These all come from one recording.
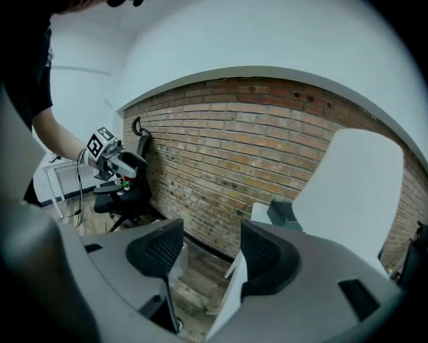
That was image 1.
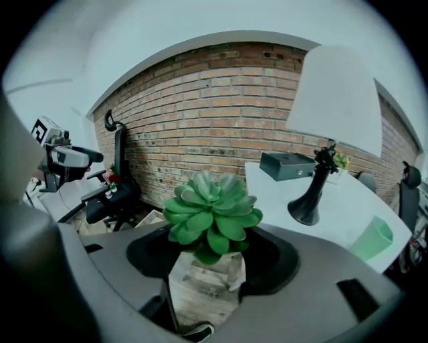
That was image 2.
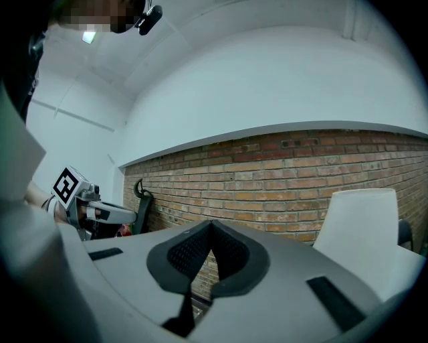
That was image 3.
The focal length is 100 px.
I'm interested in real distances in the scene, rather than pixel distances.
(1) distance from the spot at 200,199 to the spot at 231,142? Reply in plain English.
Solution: Taking depth into account, the spot at 200,199 and the spot at 231,142 are 45.7 centimeters apart.
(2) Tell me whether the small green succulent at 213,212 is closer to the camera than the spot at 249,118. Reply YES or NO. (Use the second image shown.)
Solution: YES
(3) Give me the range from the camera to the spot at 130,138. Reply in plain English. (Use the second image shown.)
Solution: The camera is separated from the spot at 130,138 by 83.0 centimeters.
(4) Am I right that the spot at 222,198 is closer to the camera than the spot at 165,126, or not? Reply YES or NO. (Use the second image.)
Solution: YES
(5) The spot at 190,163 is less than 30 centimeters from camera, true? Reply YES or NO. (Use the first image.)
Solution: NO
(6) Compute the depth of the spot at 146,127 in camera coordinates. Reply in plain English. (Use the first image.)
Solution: The spot at 146,127 appears at a camera distance of 101.4 centimeters.
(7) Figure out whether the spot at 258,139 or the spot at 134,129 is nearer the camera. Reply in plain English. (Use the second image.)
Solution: Of the spot at 258,139 and the spot at 134,129, the one nearer the lens is the spot at 258,139.
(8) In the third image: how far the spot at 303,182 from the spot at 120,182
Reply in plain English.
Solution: The distance of the spot at 303,182 from the spot at 120,182 is about 250.5 centimeters.
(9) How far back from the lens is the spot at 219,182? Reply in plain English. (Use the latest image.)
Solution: The range from the camera to the spot at 219,182 is 67.7 centimeters.
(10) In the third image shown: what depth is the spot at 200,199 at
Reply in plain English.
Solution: The depth of the spot at 200,199 is 72.2 centimeters.
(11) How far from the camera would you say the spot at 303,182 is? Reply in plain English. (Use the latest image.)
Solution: Judging by eye, the spot at 303,182 is 44.1 centimeters from the camera.
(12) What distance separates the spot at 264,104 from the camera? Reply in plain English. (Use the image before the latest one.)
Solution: From where the picture was taken, the spot at 264,104 is about 46.1 centimeters away.
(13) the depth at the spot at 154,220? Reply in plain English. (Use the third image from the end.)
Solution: The spot at 154,220 appears at a camera distance of 113.7 centimeters.
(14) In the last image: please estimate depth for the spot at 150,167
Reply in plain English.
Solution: The camera is separated from the spot at 150,167 by 113.4 centimeters.
